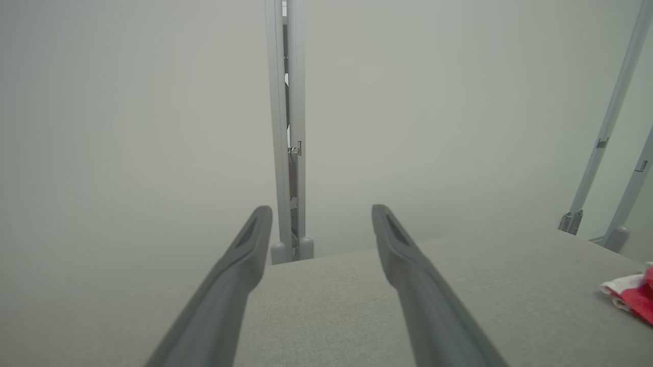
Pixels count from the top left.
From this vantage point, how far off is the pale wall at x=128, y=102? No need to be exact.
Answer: 47 cm.
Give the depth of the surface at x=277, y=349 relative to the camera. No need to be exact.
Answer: 24 cm.
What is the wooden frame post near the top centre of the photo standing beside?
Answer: The post appears to be metal, not wooden; it stands beside another similar post.
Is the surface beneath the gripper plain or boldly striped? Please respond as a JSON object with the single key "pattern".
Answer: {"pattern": "plain"}
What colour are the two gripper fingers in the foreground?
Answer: Grey
